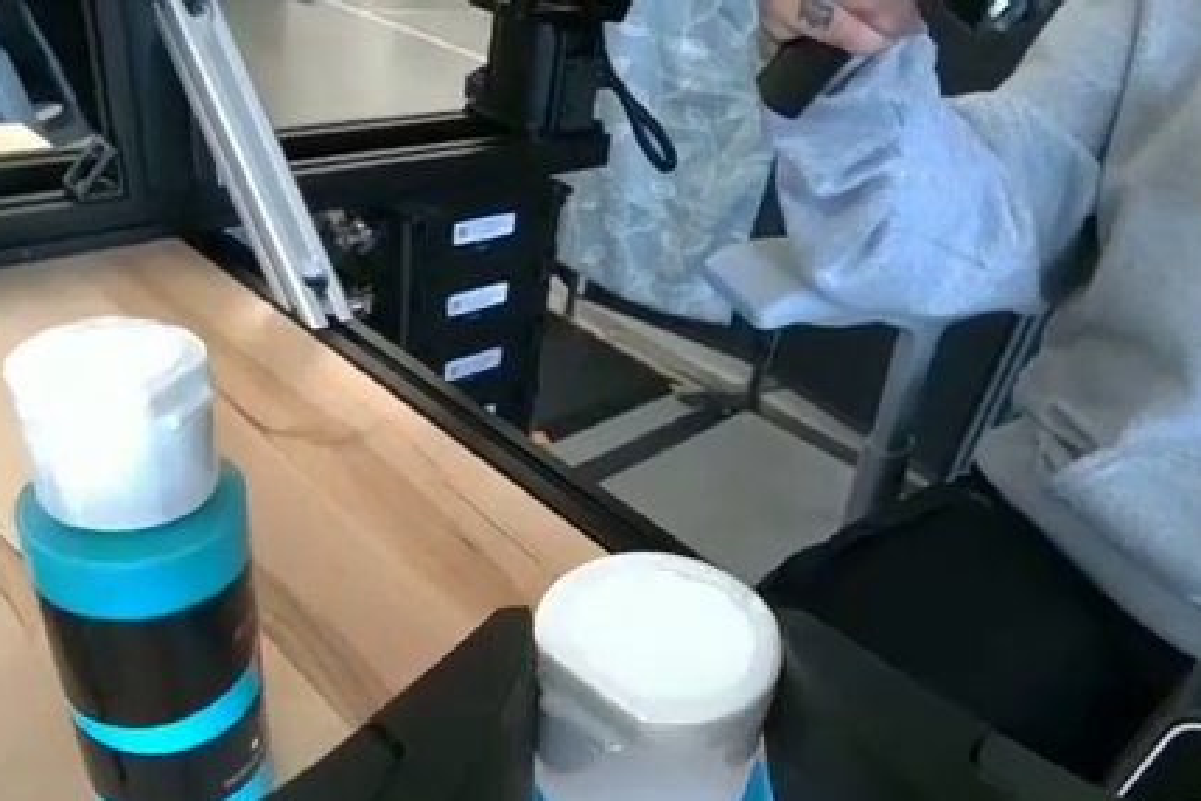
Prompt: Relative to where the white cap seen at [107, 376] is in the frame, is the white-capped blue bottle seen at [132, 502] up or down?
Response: down

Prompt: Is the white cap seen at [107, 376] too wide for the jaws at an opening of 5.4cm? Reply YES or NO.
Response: NO.

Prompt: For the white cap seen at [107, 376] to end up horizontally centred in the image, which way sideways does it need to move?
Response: right

